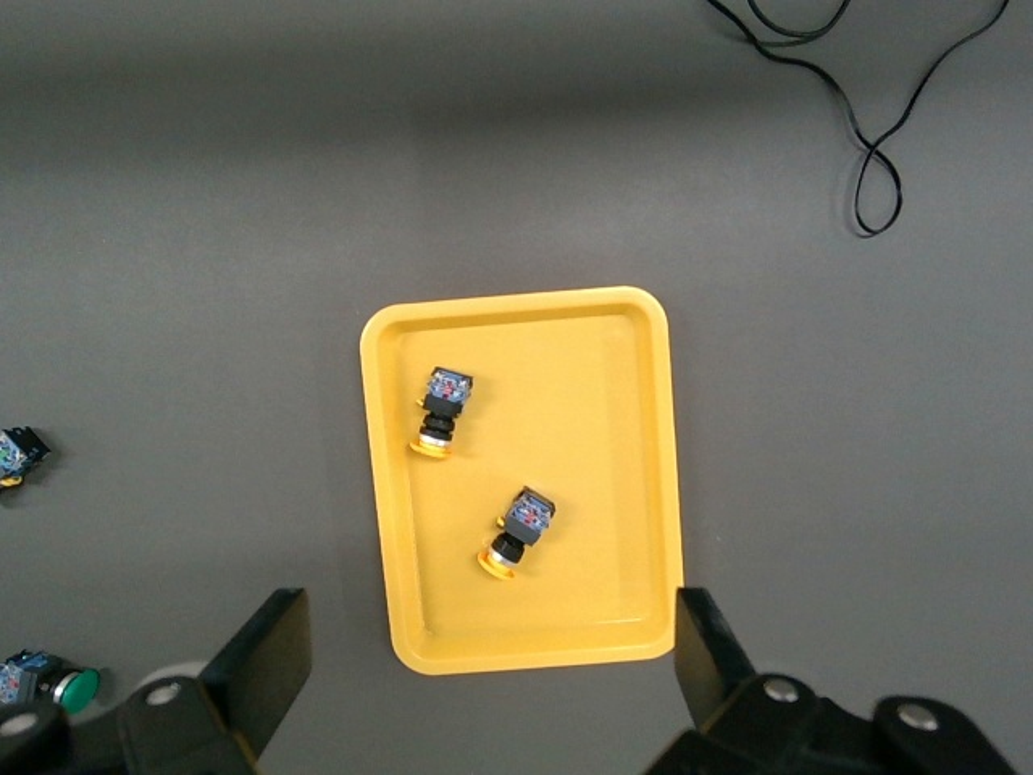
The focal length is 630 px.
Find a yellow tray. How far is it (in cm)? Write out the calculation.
Pixel: (568, 415)
Endpoints: (510, 295), (539, 665)
Apparent size = √((539 - 510)² + (665 - 295)²) = 371 px
Physical size ≈ 33.4 cm
Distance from the camera = focal length × physical size / apparent size = 630 × 33.4 / 371 = 56.7 cm
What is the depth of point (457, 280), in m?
0.567
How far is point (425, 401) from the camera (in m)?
0.541
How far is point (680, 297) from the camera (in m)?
0.565
